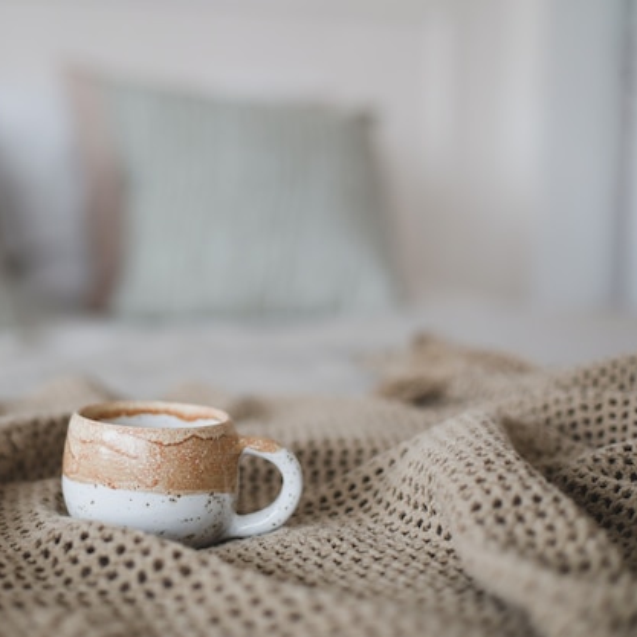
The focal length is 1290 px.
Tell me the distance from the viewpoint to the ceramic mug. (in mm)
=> 722
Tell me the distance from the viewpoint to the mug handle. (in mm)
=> 750
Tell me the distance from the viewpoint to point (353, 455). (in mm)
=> 861
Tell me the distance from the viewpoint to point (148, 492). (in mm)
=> 721
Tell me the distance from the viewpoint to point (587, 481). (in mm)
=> 760
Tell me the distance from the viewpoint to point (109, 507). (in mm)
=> 726
